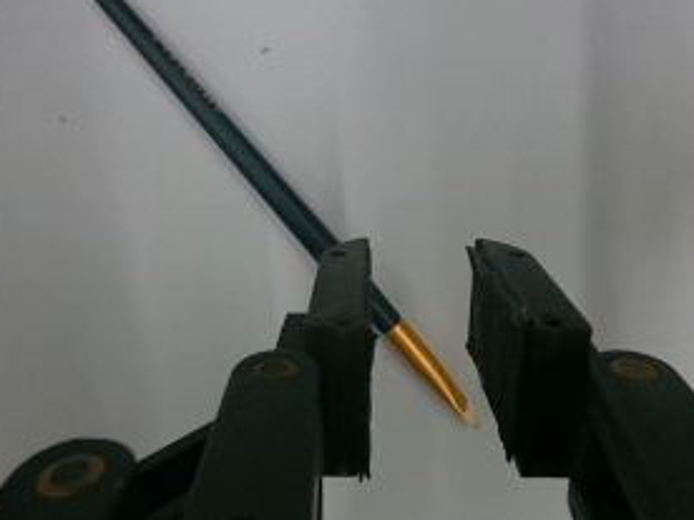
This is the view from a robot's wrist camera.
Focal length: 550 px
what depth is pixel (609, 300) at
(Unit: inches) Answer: Roughly 6.3 inches.
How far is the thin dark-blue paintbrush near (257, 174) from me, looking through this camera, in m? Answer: The camera is 0.139 metres from the thin dark-blue paintbrush near (257, 174).
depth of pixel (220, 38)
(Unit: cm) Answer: It's about 13.5 centimetres away.
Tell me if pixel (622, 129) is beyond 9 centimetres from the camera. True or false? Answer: true
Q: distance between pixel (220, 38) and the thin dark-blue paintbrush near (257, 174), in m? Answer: I'd say 0.034 metres.
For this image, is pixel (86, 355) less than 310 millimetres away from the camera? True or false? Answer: true
